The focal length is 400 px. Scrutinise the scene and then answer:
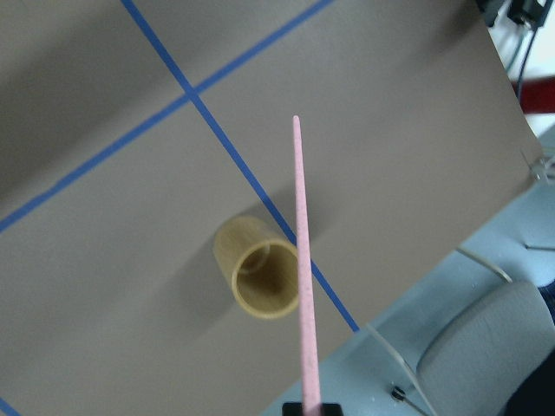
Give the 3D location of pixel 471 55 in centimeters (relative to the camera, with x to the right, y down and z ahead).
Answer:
(26.9, -21.1, 55.8)

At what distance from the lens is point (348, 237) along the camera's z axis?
0.55 metres

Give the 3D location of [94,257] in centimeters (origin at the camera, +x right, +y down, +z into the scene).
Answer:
(-21.6, 6.0, 47.1)

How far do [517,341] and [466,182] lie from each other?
90.7 cm

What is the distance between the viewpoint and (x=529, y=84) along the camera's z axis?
0.58m

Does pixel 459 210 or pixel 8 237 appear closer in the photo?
pixel 8 237

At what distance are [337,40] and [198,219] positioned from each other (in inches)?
11.21

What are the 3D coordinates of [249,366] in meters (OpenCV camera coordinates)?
(-0.040, 0.218, 0.547)

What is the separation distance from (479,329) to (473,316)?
0.04 meters

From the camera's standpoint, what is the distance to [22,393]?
47.3 centimetres

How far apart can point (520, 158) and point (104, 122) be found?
1.922 feet

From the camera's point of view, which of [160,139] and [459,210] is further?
[459,210]

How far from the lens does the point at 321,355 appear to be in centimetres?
57.3

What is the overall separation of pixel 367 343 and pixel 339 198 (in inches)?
48.18

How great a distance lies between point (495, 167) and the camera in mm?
599

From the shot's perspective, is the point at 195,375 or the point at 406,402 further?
the point at 406,402

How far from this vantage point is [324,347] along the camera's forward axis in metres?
0.57

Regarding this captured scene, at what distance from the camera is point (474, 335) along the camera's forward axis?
3.880 ft

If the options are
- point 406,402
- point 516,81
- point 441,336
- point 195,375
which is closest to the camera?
point 195,375

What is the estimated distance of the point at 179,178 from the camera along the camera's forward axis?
1.580 ft

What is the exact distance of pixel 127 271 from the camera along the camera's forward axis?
484 millimetres

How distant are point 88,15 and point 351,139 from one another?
33.9 centimetres

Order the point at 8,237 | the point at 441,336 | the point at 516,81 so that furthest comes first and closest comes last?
the point at 441,336, the point at 516,81, the point at 8,237
